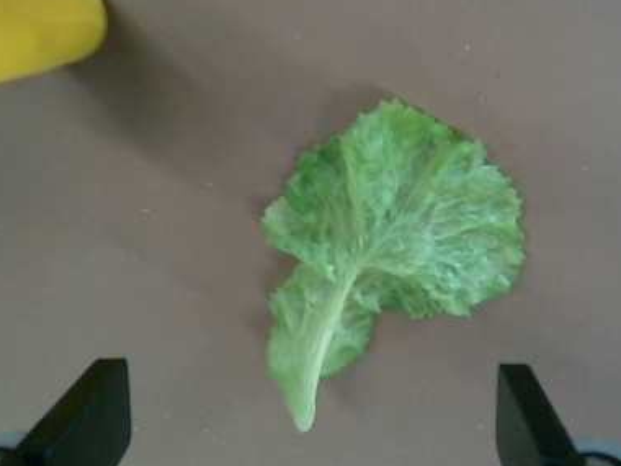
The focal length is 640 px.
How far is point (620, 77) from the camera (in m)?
0.278
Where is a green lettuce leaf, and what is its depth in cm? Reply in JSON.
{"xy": [394, 216], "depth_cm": 29.8}
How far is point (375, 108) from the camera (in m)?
0.305
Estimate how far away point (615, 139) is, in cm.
28.7
